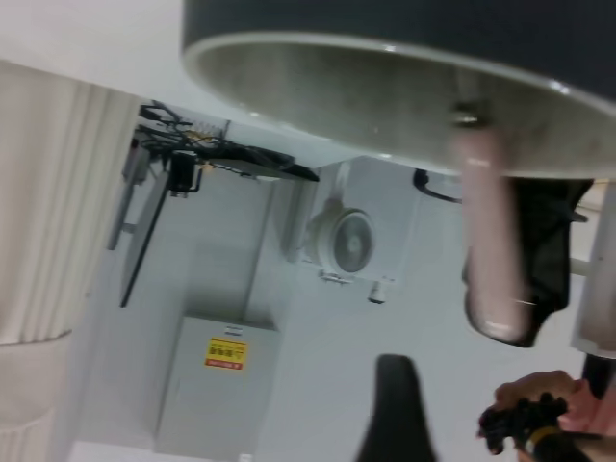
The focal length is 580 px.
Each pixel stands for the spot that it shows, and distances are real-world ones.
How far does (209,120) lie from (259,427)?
2.243m

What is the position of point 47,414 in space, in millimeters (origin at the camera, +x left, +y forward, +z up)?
(326, 752, -227)

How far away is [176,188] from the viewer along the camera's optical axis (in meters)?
2.128

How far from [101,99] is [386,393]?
70.2 centimetres

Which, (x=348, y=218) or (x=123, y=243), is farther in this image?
(x=348, y=218)

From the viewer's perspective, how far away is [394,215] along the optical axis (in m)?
2.940

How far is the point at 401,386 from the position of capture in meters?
0.108

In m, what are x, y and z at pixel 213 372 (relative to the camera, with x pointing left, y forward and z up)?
(0.461, 2.997, -0.694)

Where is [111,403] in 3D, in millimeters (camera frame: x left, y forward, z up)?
(956, 2932, -834)

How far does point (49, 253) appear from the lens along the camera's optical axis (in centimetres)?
71.5

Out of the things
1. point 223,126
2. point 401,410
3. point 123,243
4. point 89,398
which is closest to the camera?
point 401,410

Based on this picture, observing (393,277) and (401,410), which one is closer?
(401,410)

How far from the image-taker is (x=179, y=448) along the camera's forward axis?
2990mm

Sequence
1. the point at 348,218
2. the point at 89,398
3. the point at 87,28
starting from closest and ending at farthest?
the point at 87,28
the point at 348,218
the point at 89,398

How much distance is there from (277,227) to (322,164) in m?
1.535

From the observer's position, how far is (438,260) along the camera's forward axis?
3.250 meters

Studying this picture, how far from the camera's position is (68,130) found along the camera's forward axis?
2.276ft

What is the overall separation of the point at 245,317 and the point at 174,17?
2754 mm

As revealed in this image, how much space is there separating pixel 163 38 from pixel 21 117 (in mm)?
329

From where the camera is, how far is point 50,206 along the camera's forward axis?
27.53 inches

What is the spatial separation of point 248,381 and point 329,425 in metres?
0.528

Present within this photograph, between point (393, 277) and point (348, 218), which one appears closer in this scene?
point (348, 218)

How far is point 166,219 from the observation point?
2921 millimetres
